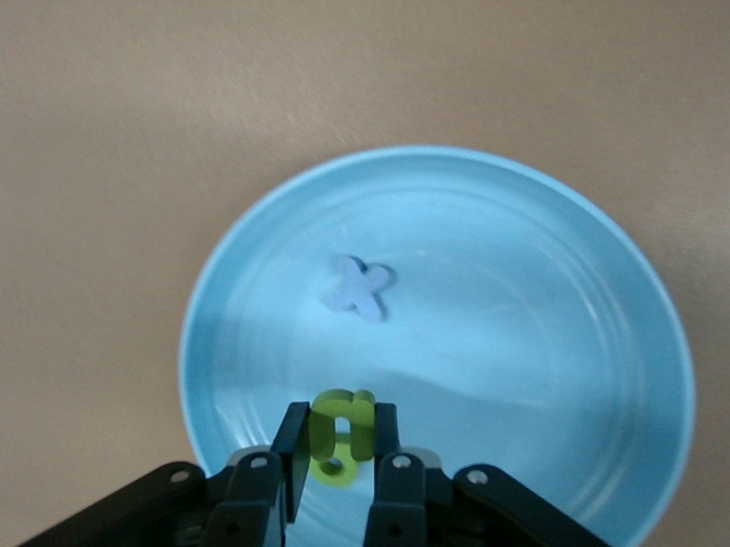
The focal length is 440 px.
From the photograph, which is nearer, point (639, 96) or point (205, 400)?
point (639, 96)

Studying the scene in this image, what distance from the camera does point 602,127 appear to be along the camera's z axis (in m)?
0.170

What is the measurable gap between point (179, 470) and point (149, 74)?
0.169 m

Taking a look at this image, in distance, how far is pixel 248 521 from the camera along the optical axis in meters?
0.088

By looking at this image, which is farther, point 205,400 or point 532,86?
point 205,400

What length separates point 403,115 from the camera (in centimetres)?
18.0

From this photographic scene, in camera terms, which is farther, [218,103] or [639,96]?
[218,103]

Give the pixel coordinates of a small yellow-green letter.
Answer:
(340, 431)

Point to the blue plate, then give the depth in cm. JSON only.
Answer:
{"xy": [570, 341], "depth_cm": 18.0}

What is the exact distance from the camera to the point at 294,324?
198 millimetres

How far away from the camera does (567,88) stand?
0.555 ft

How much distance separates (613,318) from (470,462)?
0.287ft

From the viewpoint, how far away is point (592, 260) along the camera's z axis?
0.541 feet

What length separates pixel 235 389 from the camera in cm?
20.4

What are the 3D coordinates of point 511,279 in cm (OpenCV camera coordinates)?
(5.8, 0.1, 18.0)

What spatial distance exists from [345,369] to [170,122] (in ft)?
0.445

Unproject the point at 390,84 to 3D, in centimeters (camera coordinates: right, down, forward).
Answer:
(0.9, -7.9, 17.9)

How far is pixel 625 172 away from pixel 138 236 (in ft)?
0.703

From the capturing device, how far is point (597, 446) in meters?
0.182
